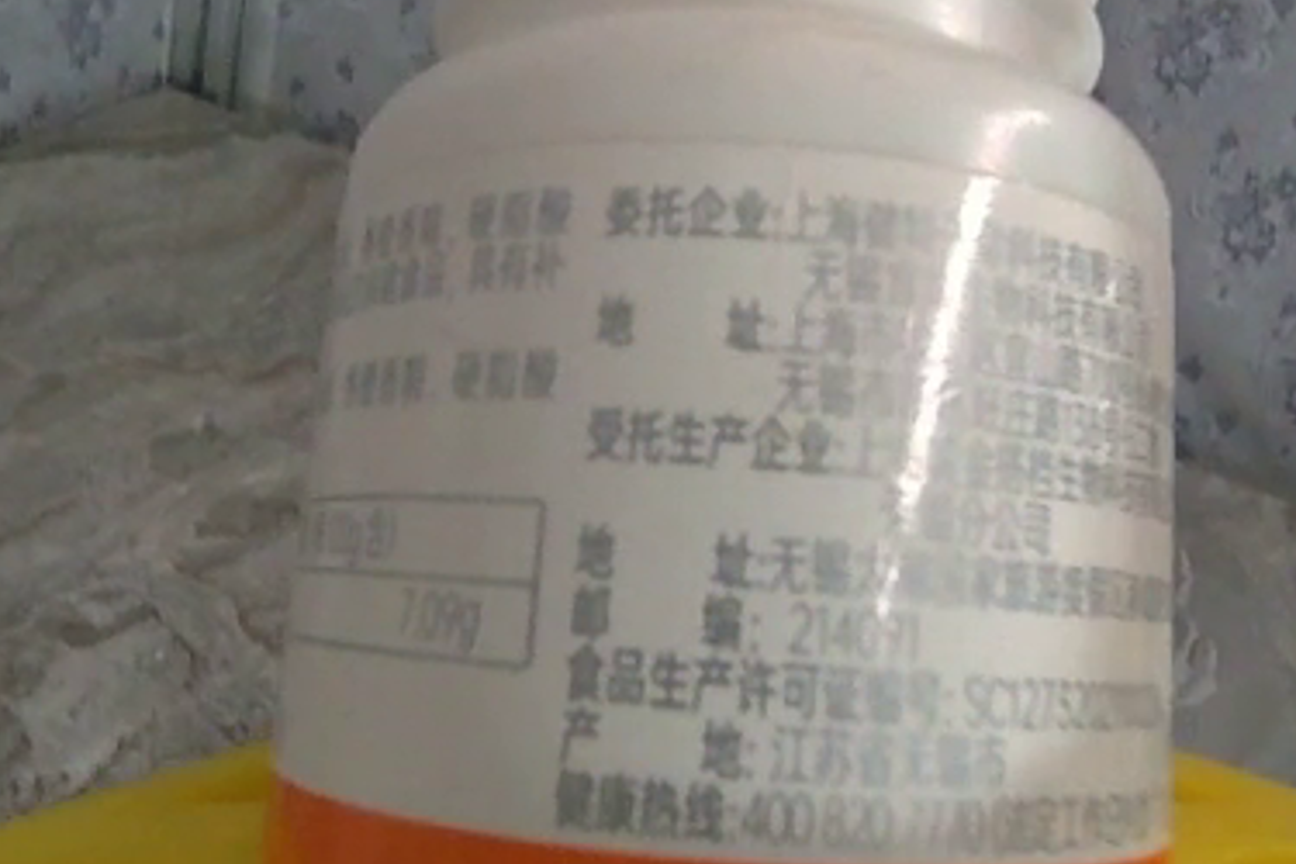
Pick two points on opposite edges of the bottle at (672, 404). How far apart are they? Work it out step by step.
True size ~ 4.0 cm
Opposite edges: (330, 404), (1166, 404)
Size in pixels = 1166 - 330 = 836 px
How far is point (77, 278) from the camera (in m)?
0.512
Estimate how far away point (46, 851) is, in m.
0.069
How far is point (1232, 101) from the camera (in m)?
0.608
